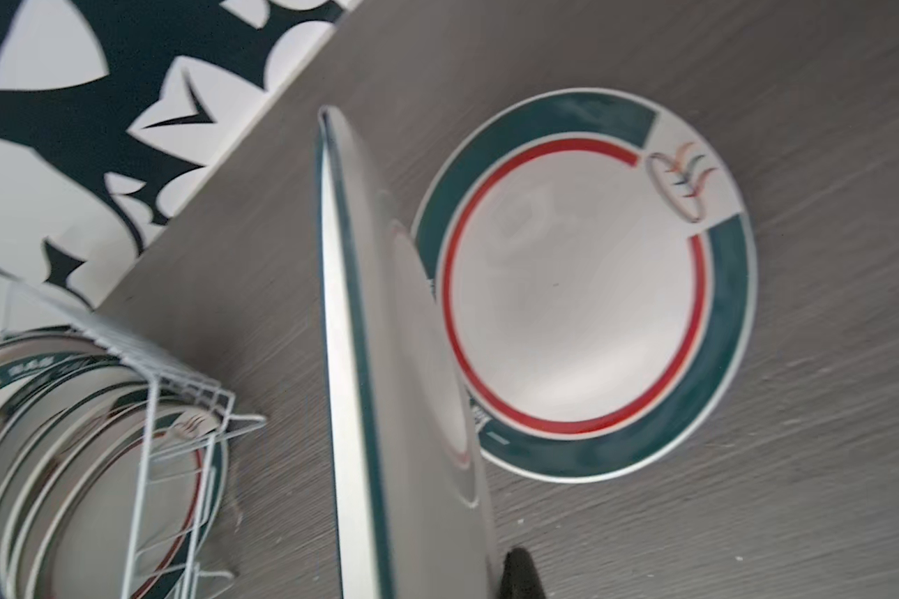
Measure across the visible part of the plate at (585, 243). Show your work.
Real size ~ 20.3 cm
Edge pixels: (539, 96), (655, 459)
Size in pixels = sqrt((655 - 539)**2 + (459 - 96)**2) = 381 px
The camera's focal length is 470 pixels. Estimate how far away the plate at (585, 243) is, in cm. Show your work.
Distance = focal length * real size / size in pixels = 470 * 20.3 / 381 = 25.0 cm
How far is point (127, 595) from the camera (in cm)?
34.1
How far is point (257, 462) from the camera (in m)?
0.452
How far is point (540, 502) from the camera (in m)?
0.301
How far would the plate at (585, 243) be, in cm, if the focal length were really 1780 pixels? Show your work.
Distance = focal length * real size / size in pixels = 1780 * 20.3 / 381 = 94.8 cm
